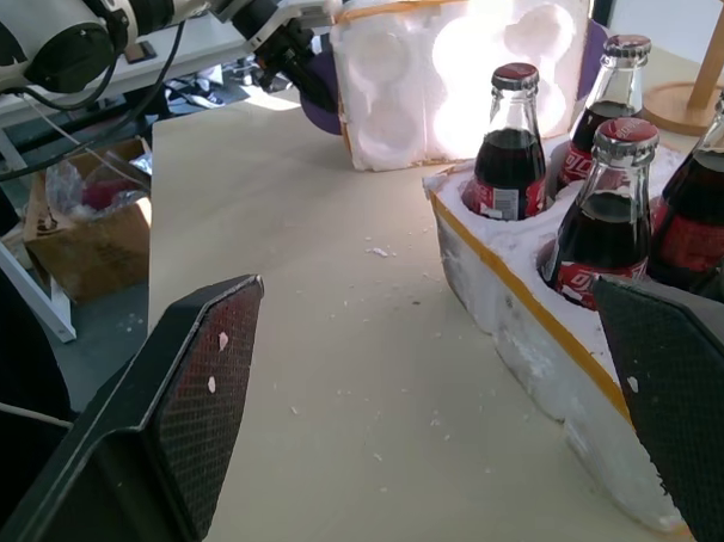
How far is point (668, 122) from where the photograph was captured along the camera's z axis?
565 mm

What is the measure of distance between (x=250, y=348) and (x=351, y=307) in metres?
0.323

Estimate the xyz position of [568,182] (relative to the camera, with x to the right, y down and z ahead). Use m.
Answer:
(0.150, -0.065, 0.342)

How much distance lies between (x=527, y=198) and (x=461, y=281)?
8.1 cm

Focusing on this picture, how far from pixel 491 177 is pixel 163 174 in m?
0.490

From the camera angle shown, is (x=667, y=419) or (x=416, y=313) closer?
(x=667, y=419)

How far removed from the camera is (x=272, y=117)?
0.725m

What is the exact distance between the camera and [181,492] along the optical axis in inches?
2.45

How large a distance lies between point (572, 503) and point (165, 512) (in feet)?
0.911

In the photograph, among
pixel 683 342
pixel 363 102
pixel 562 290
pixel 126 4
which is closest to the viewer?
pixel 683 342

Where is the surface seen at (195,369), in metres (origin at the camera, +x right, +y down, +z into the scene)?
(-0.023, 0.014, 0.066)

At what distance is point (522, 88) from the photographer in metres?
0.280

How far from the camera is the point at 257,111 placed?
2.470 ft

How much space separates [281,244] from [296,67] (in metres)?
0.192

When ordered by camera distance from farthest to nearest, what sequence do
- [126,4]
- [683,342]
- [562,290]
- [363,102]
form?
[363,102] > [126,4] > [562,290] > [683,342]

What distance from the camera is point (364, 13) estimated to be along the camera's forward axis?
1.442 ft

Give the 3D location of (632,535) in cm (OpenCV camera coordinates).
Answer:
(14.8, 14.5, 25.8)

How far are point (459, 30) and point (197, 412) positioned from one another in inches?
18.91

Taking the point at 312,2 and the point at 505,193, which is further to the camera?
the point at 312,2

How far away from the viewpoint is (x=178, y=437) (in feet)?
0.202

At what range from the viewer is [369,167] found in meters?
0.560

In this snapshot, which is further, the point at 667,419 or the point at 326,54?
the point at 326,54

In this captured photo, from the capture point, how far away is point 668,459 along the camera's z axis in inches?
2.99
